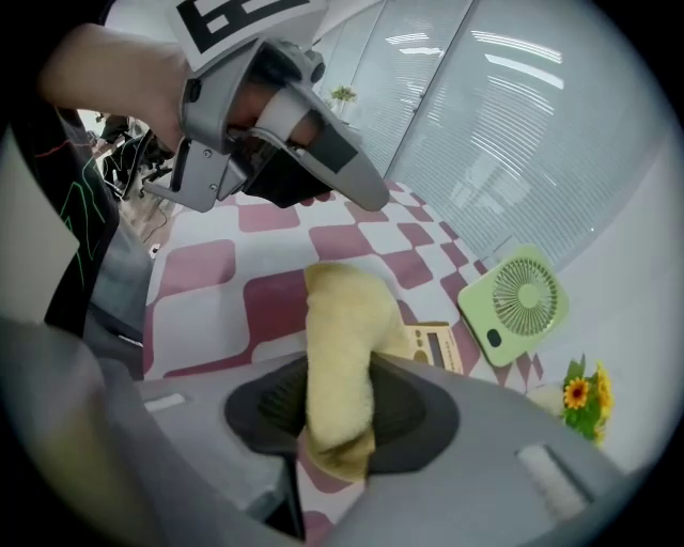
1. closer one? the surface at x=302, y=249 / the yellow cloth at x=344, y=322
the yellow cloth at x=344, y=322
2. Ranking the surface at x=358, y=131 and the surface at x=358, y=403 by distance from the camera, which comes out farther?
the surface at x=358, y=131
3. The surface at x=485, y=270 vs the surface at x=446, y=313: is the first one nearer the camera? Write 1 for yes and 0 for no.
0
